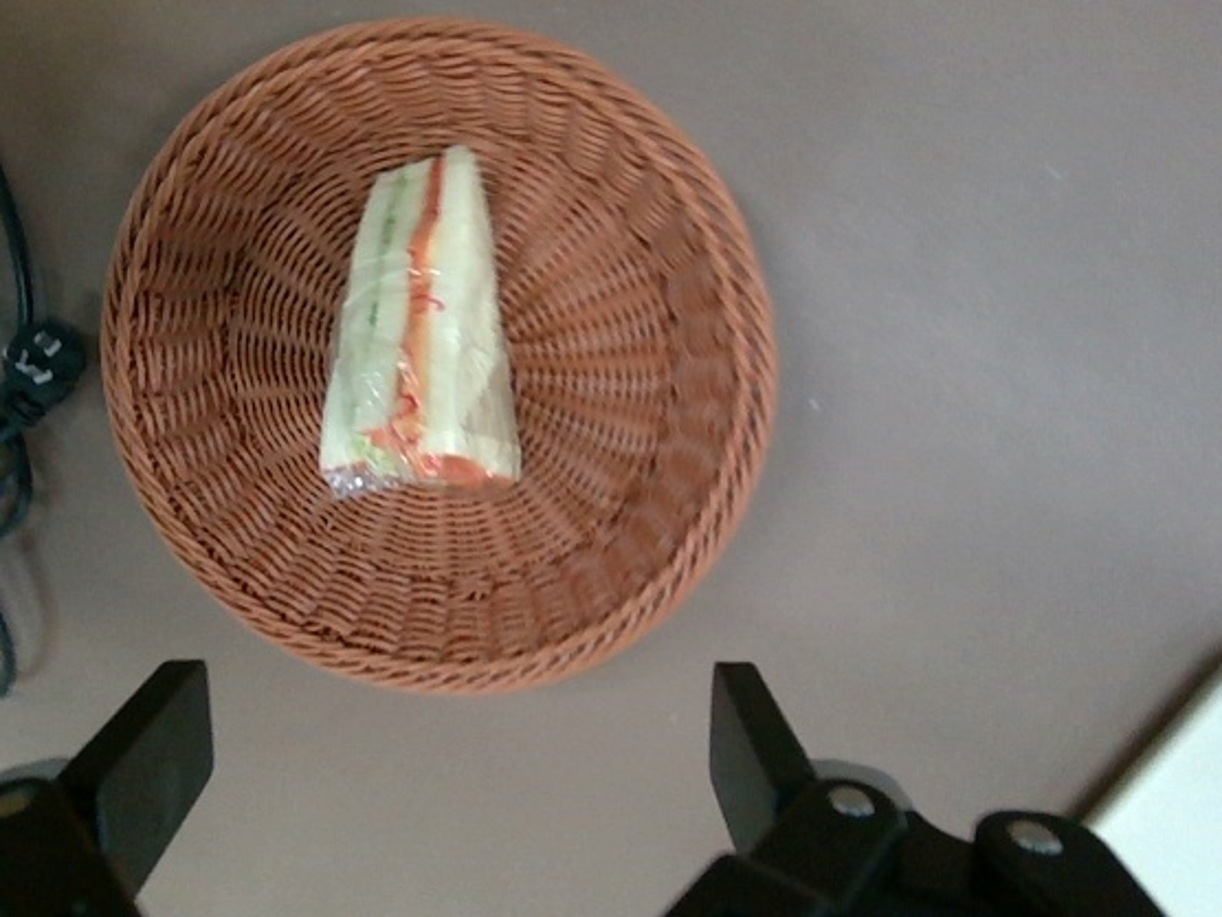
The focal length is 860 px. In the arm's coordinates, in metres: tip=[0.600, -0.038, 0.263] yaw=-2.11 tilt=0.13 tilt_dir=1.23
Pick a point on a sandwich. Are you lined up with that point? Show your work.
Sandwich: pixel (423, 335)
Spot straight below the gripper: (566, 415)
Offset right in the image ≈ -0.047 m
Offset up in the image ≈ 0.047 m
Image right, in the arm's axes = (cos(yaw), sin(yaw)) = (cos(-2.11), sin(-2.11)) = (-0.513, -0.858)
Image up, in the arm's axes = (-sin(yaw), cos(yaw)) = (0.858, -0.513)
Move = offset right · image right + offset up · image up = -0.047 · (-0.513, -0.858) + 0.047 · (0.858, -0.513) = (0.064, 0.016) m
Goal = tip + move = (0.600, -0.038) + (0.064, 0.016) = (0.664, -0.022) m
Distance to move = √(0.064² + 0.016²) = 0.066 m
Lined up (within 0.02 m)? 0.066 ≥ 0.02, so no
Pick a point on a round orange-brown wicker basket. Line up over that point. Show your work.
Round orange-brown wicker basket: pixel (702, 302)
Spot straight below the gripper: (566, 415)
Offset right in the image ≈ 0.058 m
Offset up in the image ≈ 0.055 m
Image right, in the arm's axes = (cos(yaw), sin(yaw)) = (cos(-2.11), sin(-2.11)) = (-0.513, -0.858)
Image up, in the arm's axes = (-sin(yaw), cos(yaw)) = (0.858, -0.513)
Move = offset right · image right + offset up · image up = 0.058 · (-0.513, -0.858) + 0.055 · (0.858, -0.513) = (0.017, -0.078) m
Goal = tip + move = (0.600, -0.038) + (0.017, -0.078) = (0.617, -0.116) m
Distance to move = √(0.017² + (-0.078)²) = 0.080 m
Lined up already (within 0.02 m)? 0.080 ≥ 0.02, so no
